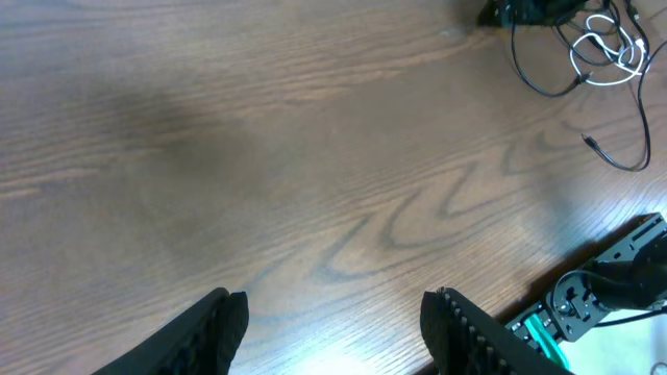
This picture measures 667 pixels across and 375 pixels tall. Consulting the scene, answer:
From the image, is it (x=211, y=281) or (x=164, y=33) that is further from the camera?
(x=164, y=33)

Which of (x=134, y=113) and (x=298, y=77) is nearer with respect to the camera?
(x=134, y=113)

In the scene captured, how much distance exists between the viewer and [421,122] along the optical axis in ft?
1.711

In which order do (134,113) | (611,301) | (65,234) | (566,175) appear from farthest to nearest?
(566,175)
(611,301)
(134,113)
(65,234)

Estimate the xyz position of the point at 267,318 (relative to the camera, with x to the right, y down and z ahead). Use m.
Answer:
(-0.080, 0.152, 0.393)

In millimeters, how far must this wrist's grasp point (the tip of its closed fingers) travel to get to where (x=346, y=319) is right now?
344

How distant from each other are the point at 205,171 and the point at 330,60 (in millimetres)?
249

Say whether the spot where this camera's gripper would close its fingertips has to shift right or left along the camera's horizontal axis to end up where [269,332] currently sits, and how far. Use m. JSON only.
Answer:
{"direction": "left", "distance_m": 0.076}

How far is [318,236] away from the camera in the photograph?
43.4 centimetres

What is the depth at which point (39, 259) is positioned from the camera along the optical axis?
1.165ft

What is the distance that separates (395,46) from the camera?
0.551 m

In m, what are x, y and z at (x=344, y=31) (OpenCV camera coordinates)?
(0.013, -0.247, 0.535)

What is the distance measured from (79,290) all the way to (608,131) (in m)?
0.842

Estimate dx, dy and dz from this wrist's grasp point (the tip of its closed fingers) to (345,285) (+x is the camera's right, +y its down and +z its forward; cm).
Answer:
(1.3, 8.9, 32.9)

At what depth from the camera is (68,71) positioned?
0.417 m

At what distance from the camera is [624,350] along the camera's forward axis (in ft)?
1.621

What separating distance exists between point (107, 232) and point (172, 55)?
0.245 meters

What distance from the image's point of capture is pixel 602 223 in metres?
0.553

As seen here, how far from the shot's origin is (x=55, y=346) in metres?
0.338

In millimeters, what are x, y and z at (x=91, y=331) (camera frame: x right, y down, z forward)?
(-255, 150, 349)

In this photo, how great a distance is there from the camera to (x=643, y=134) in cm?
63.5

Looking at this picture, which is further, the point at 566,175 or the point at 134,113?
the point at 566,175

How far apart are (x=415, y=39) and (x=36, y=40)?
1.743 feet

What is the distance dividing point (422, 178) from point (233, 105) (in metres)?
0.284

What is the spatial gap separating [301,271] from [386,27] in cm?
41.4

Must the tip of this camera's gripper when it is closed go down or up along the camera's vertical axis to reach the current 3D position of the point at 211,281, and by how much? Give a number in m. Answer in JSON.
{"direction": "down", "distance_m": 0.075}

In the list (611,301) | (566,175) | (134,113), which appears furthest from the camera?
(566,175)
